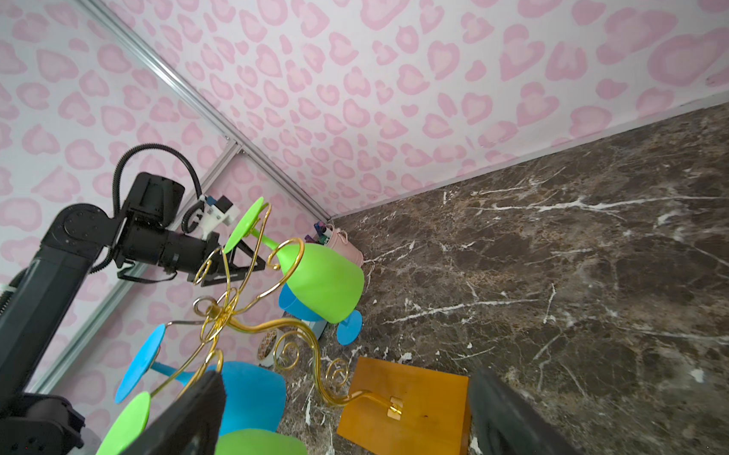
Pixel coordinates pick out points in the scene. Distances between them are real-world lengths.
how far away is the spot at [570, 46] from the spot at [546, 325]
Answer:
About 38.5 cm
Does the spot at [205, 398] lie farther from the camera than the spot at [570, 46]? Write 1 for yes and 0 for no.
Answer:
0
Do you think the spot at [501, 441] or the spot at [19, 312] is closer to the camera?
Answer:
The spot at [501, 441]
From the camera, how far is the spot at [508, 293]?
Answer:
About 45.0 cm
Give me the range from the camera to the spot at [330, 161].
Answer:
About 83.5 cm
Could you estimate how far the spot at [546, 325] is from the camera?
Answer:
About 39.3 cm
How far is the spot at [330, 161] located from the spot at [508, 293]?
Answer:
About 56.8 cm
